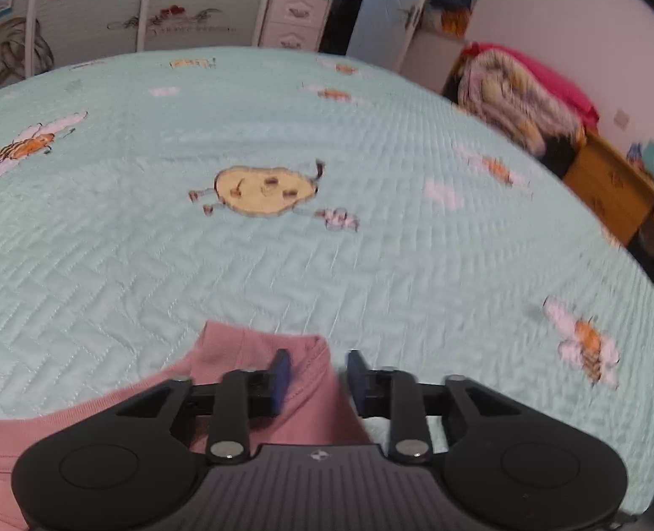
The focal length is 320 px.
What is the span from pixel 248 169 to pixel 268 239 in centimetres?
9.9

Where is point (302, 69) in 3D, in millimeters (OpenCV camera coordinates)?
(-58, -490, 674)

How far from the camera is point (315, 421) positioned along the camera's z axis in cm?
13.0

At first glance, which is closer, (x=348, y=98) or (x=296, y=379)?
(x=296, y=379)

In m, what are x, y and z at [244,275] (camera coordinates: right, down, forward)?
(-0.051, 0.006, 0.191)

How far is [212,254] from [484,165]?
1.655 feet

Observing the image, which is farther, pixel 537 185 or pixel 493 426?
pixel 537 185

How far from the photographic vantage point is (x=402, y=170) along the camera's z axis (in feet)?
1.194

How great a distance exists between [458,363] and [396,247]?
0.107m

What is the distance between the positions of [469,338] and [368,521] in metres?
0.184

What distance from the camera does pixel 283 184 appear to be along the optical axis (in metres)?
0.276

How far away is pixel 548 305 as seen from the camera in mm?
261

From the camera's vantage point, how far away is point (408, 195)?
32.2 centimetres

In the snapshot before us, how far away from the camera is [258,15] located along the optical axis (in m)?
1.414

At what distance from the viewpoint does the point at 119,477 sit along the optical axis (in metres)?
0.048

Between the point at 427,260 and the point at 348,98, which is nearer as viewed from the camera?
the point at 427,260

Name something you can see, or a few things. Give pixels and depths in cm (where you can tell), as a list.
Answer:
- pink garment [261,345]: 15.3 cm
- wooden cabinet [608,192]
- mint quilted bedspread [324,270]: 21.2 cm

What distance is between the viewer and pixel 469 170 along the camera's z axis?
451 mm
